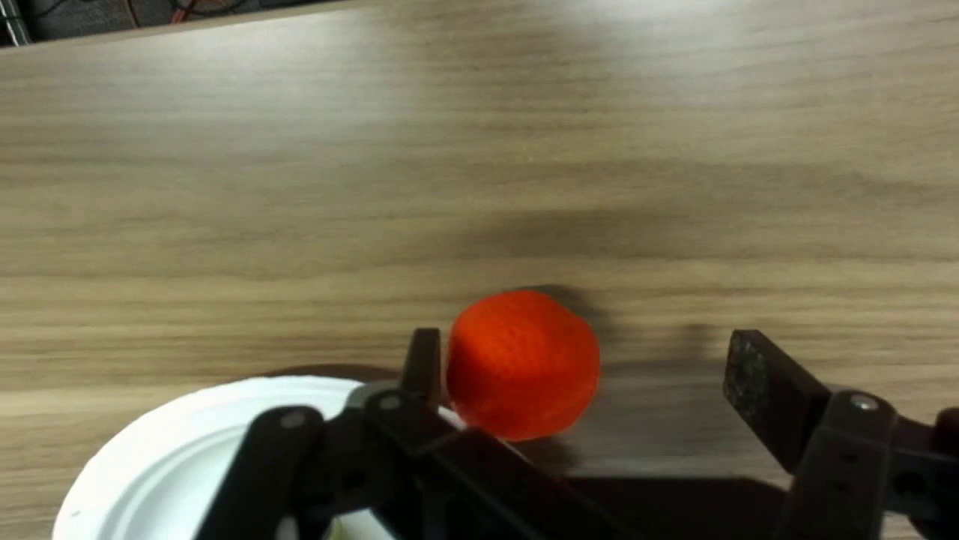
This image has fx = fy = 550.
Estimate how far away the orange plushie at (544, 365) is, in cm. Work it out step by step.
Real span: about 4.3 cm
Opposite edges: (448, 365), (599, 365)
Apparent span = 599 - 448 = 151 px
Depth = focal length * real span / apparent span = 550 * 4.3 / 151 = 15.7 cm
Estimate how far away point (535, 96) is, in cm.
16.5
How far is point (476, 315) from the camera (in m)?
0.16
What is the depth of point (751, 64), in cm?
15.6
